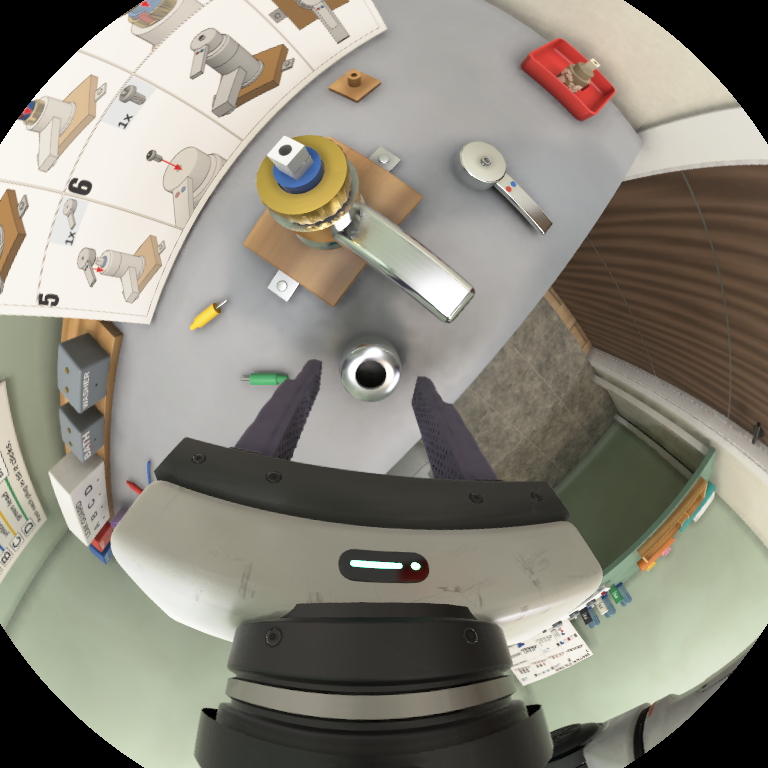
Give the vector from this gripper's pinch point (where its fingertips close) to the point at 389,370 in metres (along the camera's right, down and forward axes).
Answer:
(0.017, -0.010, 0.014)

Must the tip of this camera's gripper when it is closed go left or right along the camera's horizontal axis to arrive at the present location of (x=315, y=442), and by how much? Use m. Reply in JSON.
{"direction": "left", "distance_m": 0.061}

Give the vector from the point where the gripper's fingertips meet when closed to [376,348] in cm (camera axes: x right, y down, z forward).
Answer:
(0.6, -2.7, 0.8)

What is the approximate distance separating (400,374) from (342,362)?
0.05m

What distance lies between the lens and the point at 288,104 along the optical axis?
149 mm

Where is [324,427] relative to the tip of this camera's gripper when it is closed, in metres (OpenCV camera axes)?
(-0.049, 0.046, 0.067)

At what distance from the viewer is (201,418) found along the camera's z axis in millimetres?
265

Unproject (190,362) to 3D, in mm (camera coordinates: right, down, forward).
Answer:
(-207, -23, 240)

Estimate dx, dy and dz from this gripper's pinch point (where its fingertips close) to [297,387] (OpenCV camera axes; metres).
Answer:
(-0.036, 0.003, -0.062)

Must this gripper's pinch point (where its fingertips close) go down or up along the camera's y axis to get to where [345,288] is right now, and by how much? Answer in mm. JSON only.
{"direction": "up", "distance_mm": 76}

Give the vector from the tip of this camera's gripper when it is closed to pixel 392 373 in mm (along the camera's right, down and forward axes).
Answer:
(19, -8, 15)

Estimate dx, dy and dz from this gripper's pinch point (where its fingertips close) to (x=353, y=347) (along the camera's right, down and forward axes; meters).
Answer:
(-0.012, -0.029, 0.010)

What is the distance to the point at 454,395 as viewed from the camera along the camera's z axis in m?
0.27

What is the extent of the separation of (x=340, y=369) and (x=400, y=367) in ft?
0.16

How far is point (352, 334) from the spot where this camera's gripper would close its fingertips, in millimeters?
57

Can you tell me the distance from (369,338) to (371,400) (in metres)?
0.05

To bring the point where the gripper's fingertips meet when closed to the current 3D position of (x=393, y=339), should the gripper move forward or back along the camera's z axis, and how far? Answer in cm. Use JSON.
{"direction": "forward", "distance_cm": 3.6}

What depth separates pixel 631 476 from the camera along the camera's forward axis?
1055mm

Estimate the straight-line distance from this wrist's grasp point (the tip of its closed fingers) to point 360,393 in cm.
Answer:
2.4

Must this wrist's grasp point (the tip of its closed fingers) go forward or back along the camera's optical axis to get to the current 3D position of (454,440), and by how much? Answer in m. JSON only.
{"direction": "back", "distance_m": 0.083}
